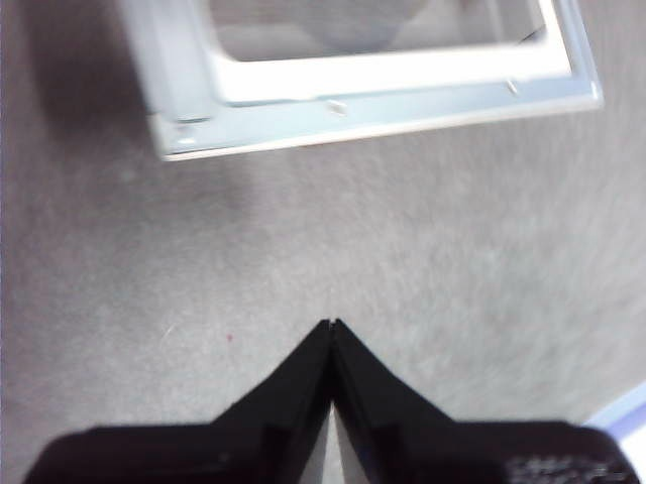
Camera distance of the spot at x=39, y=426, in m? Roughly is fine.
0.20 m
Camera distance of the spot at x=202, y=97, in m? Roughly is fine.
0.20 m
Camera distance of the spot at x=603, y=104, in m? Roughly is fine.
0.38 m
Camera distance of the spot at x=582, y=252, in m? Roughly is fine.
0.36 m
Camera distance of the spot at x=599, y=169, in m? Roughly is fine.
0.38 m
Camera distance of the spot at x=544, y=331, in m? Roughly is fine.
0.34 m
